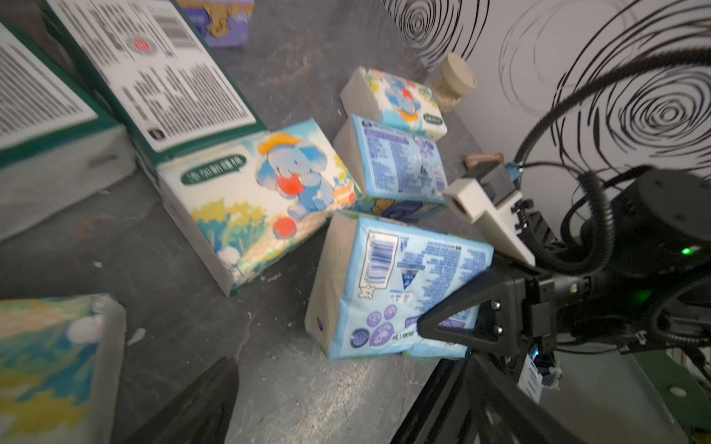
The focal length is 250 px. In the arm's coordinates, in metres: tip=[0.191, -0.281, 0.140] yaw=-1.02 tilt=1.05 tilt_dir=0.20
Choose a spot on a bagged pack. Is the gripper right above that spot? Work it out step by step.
Bagged pack: at (391, 267)
Going straight down, the gripper lands at: (266, 365)
Offset right in the picture ≈ 0.050 m
Offset up in the picture ≈ 0.054 m
Picture right, in the arm's axes = (cos(yaw), sin(yaw)) = (cos(-1.02), sin(-1.02)) = (0.523, -0.852)
Picture up, in the arm's axes = (-sin(yaw), cos(yaw)) = (0.852, 0.523)
Move = offset right * picture right + offset up * picture up = 0.050 * (0.523, -0.852) + 0.054 * (0.852, 0.523) = (0.072, -0.014) m
Goal = tip + move = (0.191, -0.281) + (0.072, -0.014) = (0.263, -0.295) m
Length of the move = sqrt(0.072^2 + (-0.014)^2) = 0.073 m
Lined up (within 0.02 m)? 0.073 >= 0.02, so no
